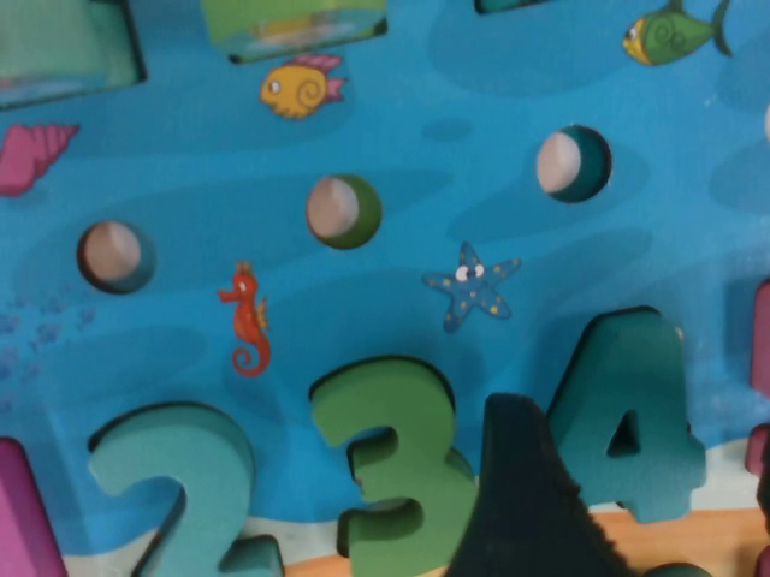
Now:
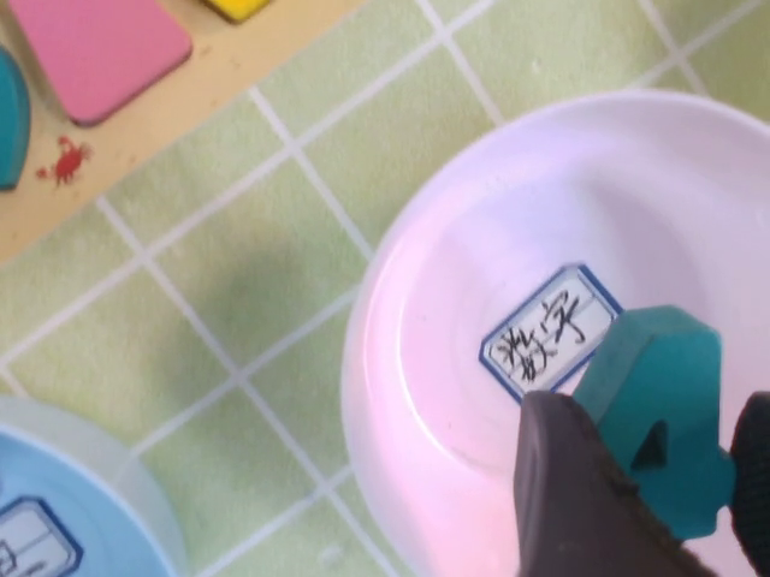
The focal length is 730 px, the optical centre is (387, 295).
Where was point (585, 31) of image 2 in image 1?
out of view
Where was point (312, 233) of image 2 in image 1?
out of view
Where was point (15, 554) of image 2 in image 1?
out of view
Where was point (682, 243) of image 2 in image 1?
out of view
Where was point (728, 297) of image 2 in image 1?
out of view
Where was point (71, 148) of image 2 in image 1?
out of view
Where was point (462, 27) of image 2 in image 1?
out of view
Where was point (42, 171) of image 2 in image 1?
out of view
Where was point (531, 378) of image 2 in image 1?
out of view
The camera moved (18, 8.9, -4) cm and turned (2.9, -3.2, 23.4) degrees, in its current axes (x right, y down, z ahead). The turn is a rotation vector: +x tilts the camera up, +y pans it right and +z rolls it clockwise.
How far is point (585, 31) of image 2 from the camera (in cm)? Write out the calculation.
Match in image 1: out of view, so can't triangulate
Estimated depth ≈ 19.0 cm
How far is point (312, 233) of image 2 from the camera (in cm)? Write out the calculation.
Match in image 1: out of view, so can't triangulate
Estimated depth ≈ 19.4 cm
